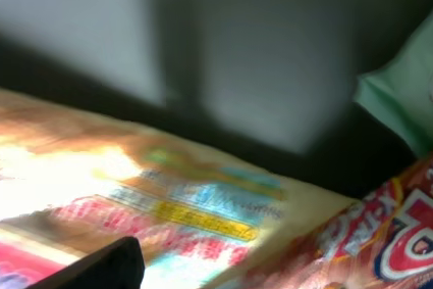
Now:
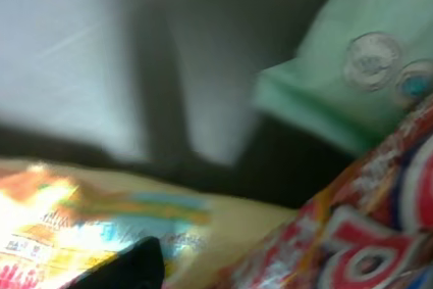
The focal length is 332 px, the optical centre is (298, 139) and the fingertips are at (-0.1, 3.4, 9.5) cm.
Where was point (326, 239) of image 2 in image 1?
[400, 216]
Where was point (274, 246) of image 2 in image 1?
[361, 215]
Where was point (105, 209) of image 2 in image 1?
[202, 175]
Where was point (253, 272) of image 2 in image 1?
[341, 234]
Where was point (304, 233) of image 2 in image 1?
[387, 207]
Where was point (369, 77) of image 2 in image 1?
out of view
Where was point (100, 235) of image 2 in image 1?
[198, 196]
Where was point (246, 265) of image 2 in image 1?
[334, 228]
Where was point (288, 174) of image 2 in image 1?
[348, 165]
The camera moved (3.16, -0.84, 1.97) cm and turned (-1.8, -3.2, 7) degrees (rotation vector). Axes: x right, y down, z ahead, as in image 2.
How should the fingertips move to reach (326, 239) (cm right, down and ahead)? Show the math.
Same point in image 1: (400, 216)
Lens distortion: small
Without the rotation = (400, 216) rotated by (1.8, 3.2, -7) degrees = (428, 192)
Parallax in x = 428 - 326 = 102 px
Pixels from centre = 428 - 298 = 130 px
Depth = (focal length × move right - pixels from centre × move ahead) / parallax = (332 × 3.16 - 130 × 1.97) / 102 = (1049.12 - 256.1) / 102 = 793.02 / 102 = 7.8 cm
Right of the camera = (x - centre x) × depth / focal length = (326 - 298) × 7.8 / 332 = 0.7 cm
Down from the camera = (y - centre y) × depth / focal length = (239 - 139) × 7.8 / 332 = 2.3 cm
From the fingertips = (right, down, depth) - fingertips = (0.7, 2.3, 7.8) - (-0.1, 3.4, 9.5) = (0.8, -1.1, -1.7) cm
Would closing now pinch that exact spot? maybe
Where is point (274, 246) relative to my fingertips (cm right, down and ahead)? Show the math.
Same point in image 1: (361, 215)
Lens distortion: small
Without the rotation = (361, 215) rotated by (1.8, 3.2, -7) degrees = (388, 196)
Parallax in x = 388 - 274 = 114 px
Pixels from centre = 388 - 298 = 90 px
Depth = (focal length × move right - pixels from centre × move ahead) / parallax = (332 × 3.16 - 90 × 1.97) / 114 = (1049.12 - 177.3) / 114 = 871.82 / 114 = 7.6 cm
Right of the camera = (x - centre x) × depth / focal length = (274 - 298) × 7.6 / 332 = -0.5 cm
Down from the camera = (y - centre y) × depth / focal length = (246 - 139) × 7.6 / 332 = 2.4 cm
From the fingertips = (right, down, depth) - fingertips = (-0.5, 2.4, 7.6) - (-0.1, 3.4, 9.5) = (-0.4, -1.0, -1.9) cm
Would closing now pinch that exact spot? maybe
